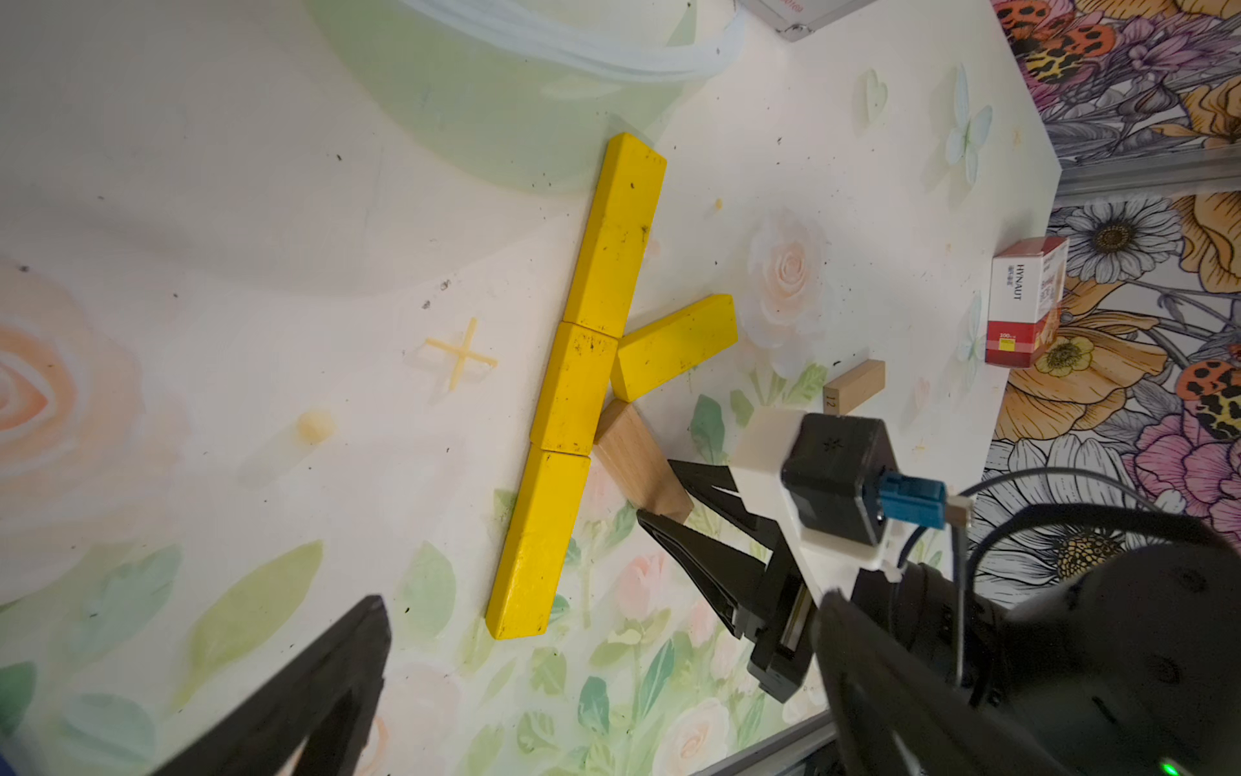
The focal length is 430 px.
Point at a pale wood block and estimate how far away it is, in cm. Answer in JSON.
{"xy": [638, 463], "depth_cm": 24.9}
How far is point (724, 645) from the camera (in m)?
0.34
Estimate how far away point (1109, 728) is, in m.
0.14
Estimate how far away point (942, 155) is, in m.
0.43
